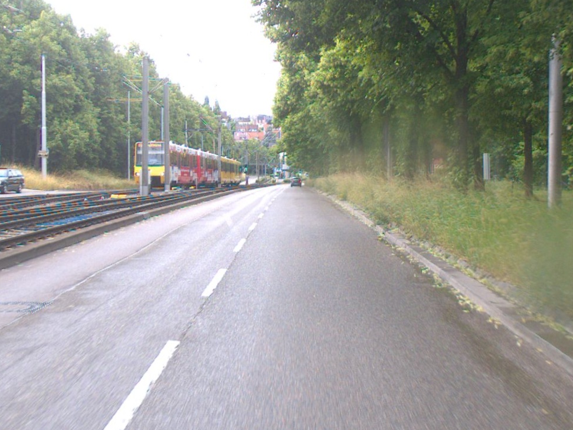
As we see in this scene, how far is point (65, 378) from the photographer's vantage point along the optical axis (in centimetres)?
704

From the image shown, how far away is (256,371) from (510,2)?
14.6m

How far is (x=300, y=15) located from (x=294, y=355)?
15.1 m

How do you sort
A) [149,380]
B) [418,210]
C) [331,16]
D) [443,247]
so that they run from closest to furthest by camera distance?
[149,380] < [443,247] < [418,210] < [331,16]

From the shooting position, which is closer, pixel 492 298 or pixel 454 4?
pixel 492 298

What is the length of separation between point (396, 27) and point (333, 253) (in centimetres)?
595

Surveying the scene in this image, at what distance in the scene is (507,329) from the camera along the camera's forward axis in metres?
9.18

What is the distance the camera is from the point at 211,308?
34.7 ft

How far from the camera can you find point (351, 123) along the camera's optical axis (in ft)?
167

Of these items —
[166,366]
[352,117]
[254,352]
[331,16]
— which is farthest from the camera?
[352,117]

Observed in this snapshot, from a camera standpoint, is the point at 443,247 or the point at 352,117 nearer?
the point at 443,247

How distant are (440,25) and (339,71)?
734 inches

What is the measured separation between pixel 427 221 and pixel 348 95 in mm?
30796

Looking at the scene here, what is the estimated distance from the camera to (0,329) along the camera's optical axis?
907 cm

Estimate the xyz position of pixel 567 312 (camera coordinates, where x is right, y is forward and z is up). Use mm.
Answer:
(2628, 8884, -864)

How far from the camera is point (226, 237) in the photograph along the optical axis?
20.5m

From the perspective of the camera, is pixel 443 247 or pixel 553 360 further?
pixel 443 247

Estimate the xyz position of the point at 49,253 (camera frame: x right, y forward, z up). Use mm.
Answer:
(-3965, 16173, -608)

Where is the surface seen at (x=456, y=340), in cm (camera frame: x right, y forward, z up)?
(154, 868, -108)

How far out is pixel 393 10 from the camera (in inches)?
819

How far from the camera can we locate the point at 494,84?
30.6 metres

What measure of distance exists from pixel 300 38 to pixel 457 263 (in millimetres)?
10693

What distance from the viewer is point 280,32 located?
77.9 feet
